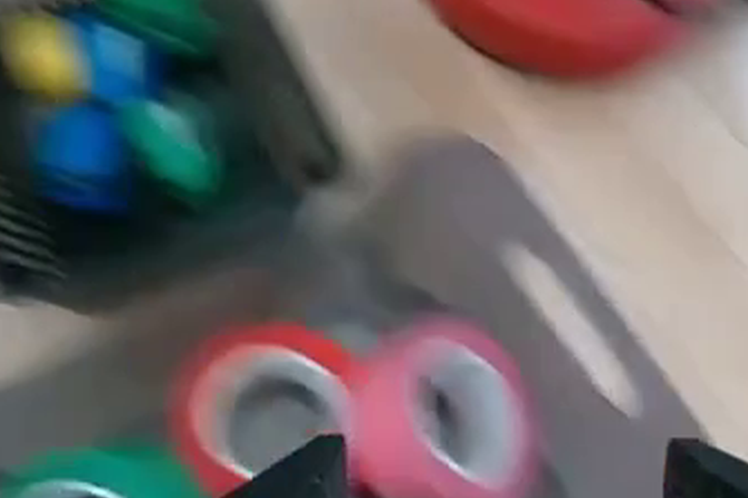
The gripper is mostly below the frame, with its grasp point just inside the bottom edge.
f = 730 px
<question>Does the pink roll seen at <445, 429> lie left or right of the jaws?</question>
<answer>It's left for the pink roll seen at <445, 429>.</answer>
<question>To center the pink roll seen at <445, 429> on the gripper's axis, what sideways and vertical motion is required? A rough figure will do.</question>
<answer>Shift 1 cm to the left and 5 cm down.</answer>
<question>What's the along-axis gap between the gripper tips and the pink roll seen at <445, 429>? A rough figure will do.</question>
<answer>Something like 11 cm.</answer>
